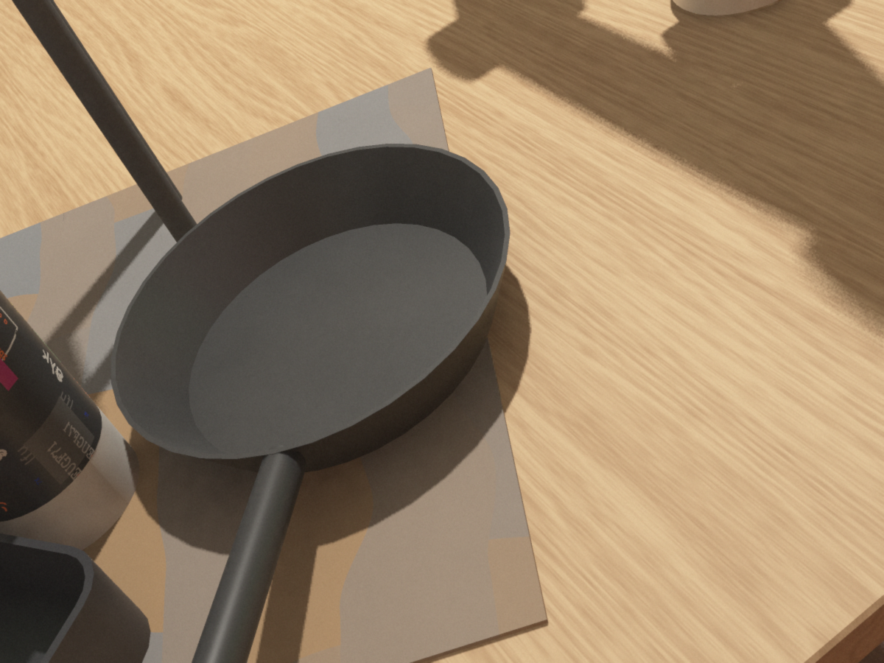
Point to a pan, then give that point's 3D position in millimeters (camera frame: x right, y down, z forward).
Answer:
(310, 334), at (-76, 2, 723)

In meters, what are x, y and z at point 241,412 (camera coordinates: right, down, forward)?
(-0.112, 0.045, 0.697)

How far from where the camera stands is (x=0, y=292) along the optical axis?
0.624 metres

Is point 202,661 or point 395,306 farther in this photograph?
point 395,306

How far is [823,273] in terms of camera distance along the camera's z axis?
0.621m

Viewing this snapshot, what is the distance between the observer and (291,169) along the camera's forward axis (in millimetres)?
776

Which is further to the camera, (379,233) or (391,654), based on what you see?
(379,233)

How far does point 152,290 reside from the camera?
2.452 ft

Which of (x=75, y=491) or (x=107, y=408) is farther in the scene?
(x=107, y=408)

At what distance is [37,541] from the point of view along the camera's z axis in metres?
0.610

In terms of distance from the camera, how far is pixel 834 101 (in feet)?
2.324

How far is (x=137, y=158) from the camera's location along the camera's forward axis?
77.6cm

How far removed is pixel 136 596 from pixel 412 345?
0.195m

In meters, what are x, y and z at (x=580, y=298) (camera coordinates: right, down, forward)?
(0.075, -0.018, 0.671)

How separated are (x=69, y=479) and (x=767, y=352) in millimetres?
361

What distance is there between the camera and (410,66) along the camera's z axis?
905 mm

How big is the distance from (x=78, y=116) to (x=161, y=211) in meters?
0.290

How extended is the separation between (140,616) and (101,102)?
12.40 inches
